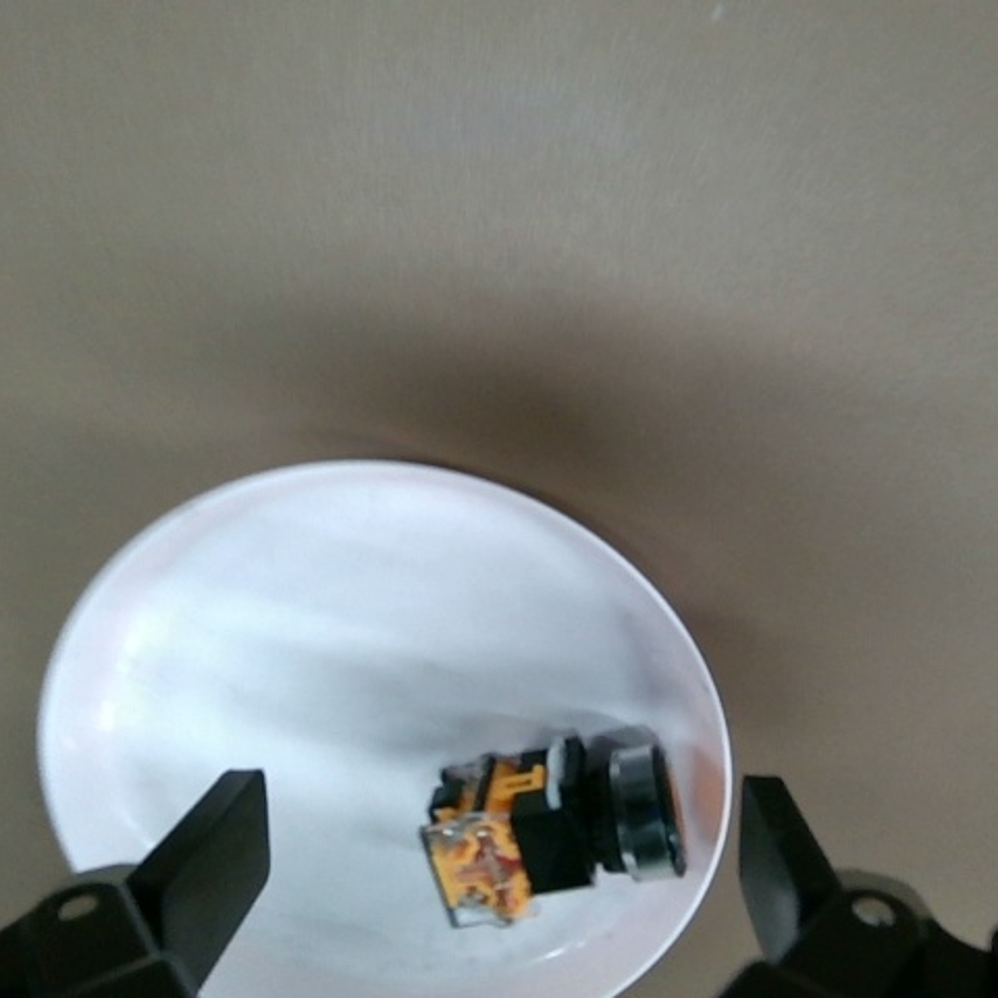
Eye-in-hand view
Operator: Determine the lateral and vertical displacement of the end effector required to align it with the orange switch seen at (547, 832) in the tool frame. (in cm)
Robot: right 0.7, then down 2.7
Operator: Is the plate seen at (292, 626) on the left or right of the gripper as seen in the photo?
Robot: left
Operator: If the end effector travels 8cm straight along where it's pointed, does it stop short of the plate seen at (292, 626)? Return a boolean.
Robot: false
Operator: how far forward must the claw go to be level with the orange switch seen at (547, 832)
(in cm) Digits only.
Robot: 3.3
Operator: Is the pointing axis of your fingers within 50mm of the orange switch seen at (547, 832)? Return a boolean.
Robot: true
